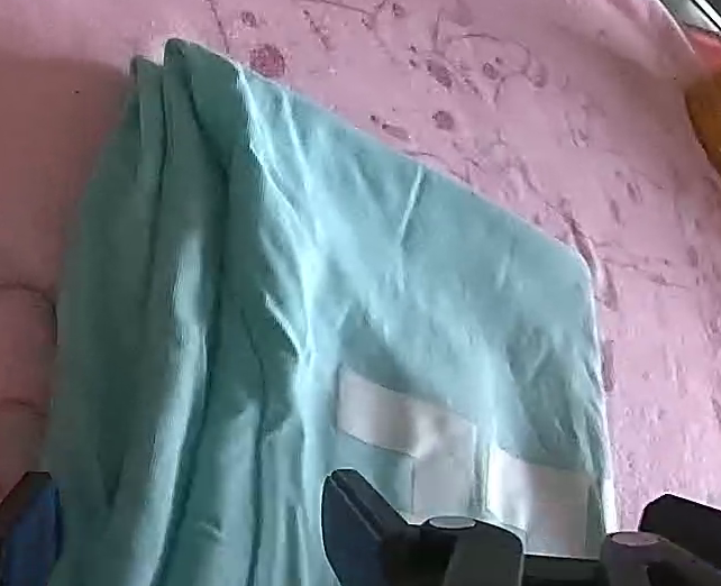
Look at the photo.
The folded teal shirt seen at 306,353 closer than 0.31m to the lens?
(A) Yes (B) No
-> A
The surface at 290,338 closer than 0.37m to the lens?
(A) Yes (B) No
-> A
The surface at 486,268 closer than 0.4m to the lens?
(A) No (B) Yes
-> B
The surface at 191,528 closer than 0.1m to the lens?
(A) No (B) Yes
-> A
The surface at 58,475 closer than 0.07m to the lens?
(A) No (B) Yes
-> A
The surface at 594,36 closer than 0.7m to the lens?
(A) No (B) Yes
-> B
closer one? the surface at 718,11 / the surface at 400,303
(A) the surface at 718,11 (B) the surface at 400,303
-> B
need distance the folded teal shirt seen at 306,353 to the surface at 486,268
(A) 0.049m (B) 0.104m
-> B
